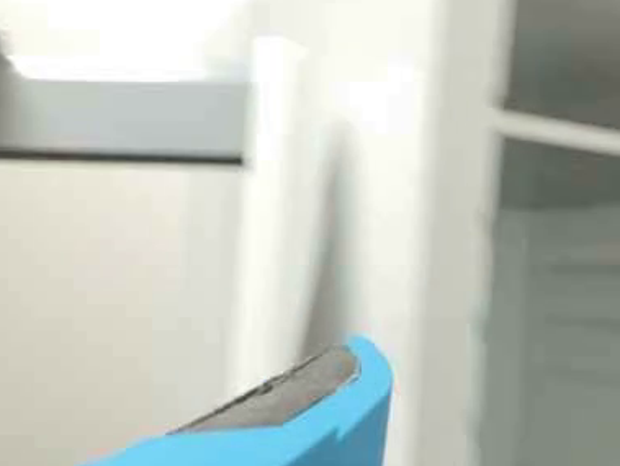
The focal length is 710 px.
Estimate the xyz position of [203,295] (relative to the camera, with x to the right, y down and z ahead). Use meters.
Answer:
(-0.083, 0.049, 0.548)

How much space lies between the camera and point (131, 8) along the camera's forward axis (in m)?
1.18

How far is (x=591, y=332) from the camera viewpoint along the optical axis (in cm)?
59.5

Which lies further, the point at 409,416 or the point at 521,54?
the point at 521,54

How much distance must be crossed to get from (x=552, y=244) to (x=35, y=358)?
2.829 ft

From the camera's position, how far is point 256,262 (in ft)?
1.02

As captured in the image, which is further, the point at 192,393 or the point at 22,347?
the point at 22,347

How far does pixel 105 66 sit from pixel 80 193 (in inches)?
34.51

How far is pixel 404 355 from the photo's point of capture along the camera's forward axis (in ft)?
0.99

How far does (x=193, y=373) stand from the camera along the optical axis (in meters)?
0.56

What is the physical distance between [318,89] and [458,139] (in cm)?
11.1

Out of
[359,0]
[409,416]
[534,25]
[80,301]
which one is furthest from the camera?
[80,301]

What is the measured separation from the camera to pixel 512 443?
0.66 metres

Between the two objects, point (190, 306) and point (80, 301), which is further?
point (80, 301)

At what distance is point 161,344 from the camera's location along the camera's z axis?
1.14m

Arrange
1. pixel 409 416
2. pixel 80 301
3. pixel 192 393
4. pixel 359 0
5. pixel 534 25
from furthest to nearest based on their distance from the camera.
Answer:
1. pixel 80 301
2. pixel 192 393
3. pixel 534 25
4. pixel 359 0
5. pixel 409 416

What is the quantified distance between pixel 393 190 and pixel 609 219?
0.34m

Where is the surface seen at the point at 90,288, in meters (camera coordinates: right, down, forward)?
(-0.363, 0.092, 1.156)

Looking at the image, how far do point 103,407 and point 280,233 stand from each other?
36.72 inches

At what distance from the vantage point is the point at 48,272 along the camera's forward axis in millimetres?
1163

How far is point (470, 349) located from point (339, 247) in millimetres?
84

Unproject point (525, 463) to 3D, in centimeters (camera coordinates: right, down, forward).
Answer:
(19.0, 20.5, 64.0)

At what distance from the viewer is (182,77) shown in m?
0.34
